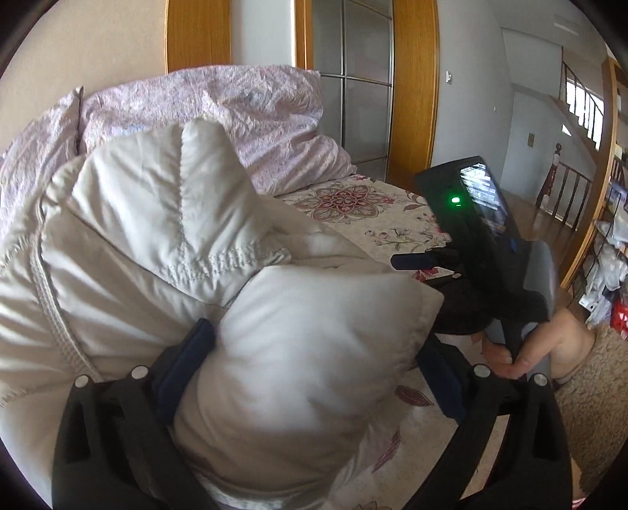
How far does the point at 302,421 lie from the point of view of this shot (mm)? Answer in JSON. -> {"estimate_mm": 69}
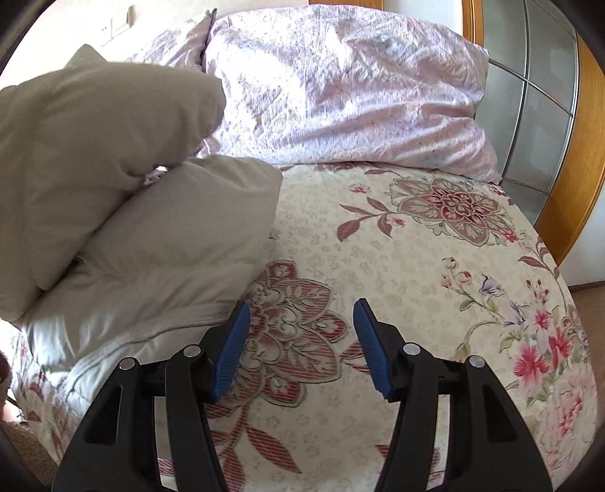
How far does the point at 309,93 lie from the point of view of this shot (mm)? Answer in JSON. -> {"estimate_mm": 295}
